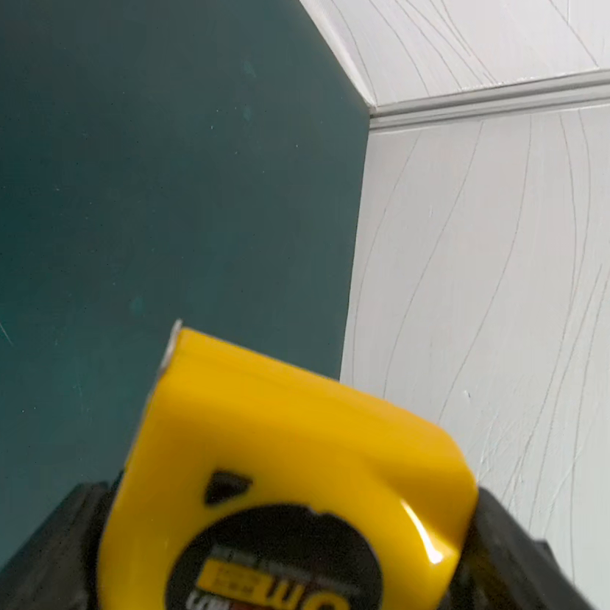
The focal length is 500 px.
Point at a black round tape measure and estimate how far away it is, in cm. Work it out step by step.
Location: (275, 578)
Opposite edges: (165, 593), (380, 593)
Size in pixels = 380 - 165 = 215 px
Actual size ≈ 3.4 cm
Distance = focal length * actual size / size in pixels = 500 * 3.4 / 215 = 7.9 cm
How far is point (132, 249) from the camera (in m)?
0.355
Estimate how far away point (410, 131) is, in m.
0.724
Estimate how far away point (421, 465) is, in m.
0.079
